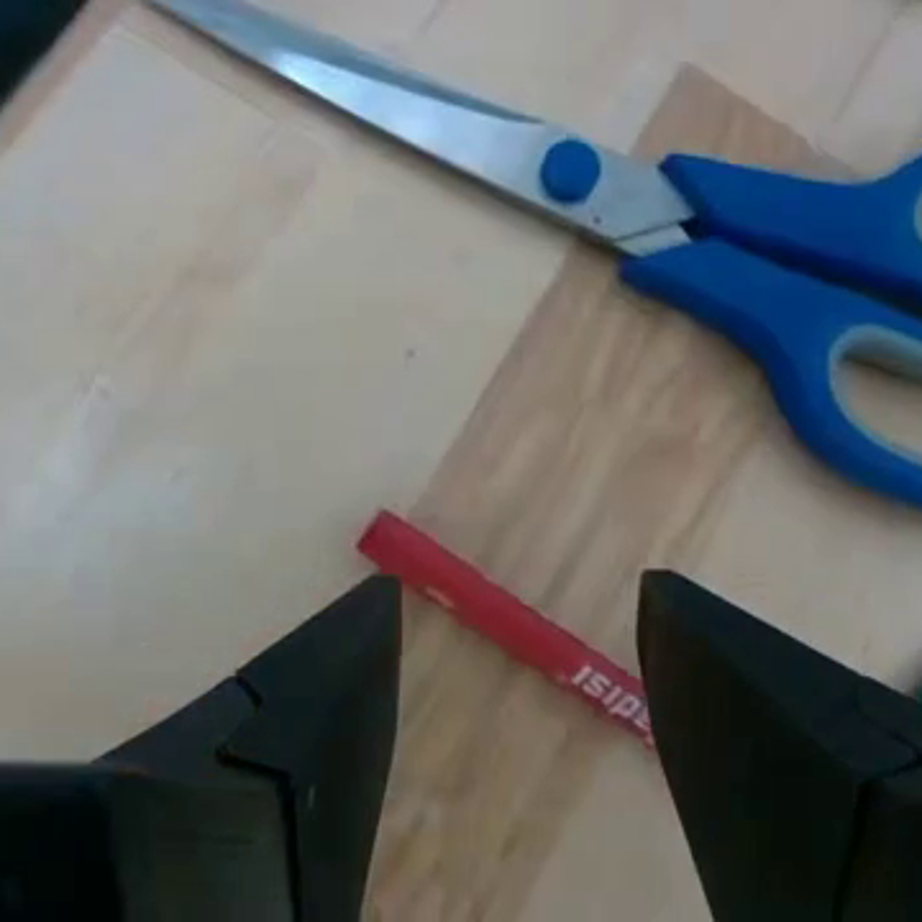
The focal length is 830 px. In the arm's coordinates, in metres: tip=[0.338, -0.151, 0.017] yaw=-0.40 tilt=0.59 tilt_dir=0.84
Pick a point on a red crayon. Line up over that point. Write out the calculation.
Red crayon: at (508, 631)
Going straight down, the gripper lands at: (489, 617)
Offset right in the picture ≈ 0.003 m
Offset up in the picture ≈ -0.002 m
Picture right, in the arm's axes = (cos(yaw), sin(yaw)) = (cos(-0.40), sin(-0.40)) = (0.921, -0.389)
Picture up, in the arm's axes = (-sin(yaw), cos(yaw)) = (0.389, 0.921)
Move = offset right * picture right + offset up * picture up = 0.003 * (0.921, -0.389) + (-0.002) * (0.389, 0.921) = (0.002, -0.003) m
New position = tip + move = (0.338, -0.151) + (0.002, -0.003) = (0.340, -0.154) m
Distance to move = sqrt(0.002^2 + (-0.003)^2) = 0.004 m
Lined up before the move (within 0.02 m)? 0.004 < 0.02, so yes
